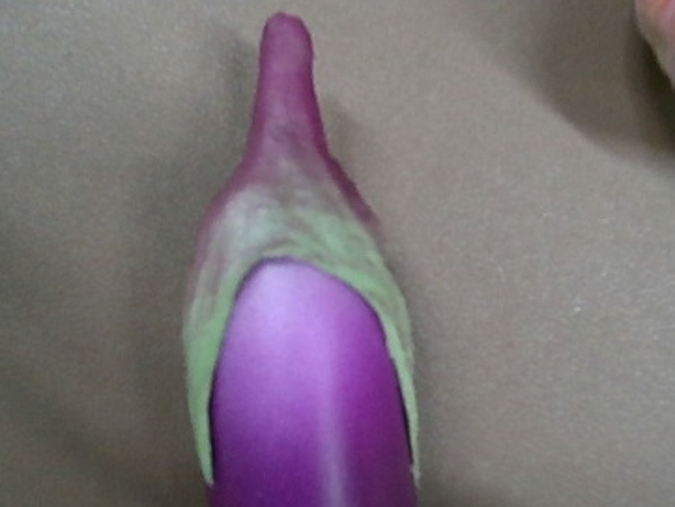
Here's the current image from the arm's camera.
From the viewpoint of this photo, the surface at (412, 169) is 0.14 m away.
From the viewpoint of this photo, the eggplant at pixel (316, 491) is 0.10 m away.
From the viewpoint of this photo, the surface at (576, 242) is 0.14 m away.
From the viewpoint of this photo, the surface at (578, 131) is 0.14 m away.
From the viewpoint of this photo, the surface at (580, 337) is 0.14 m away.
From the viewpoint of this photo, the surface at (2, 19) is 0.14 m away.
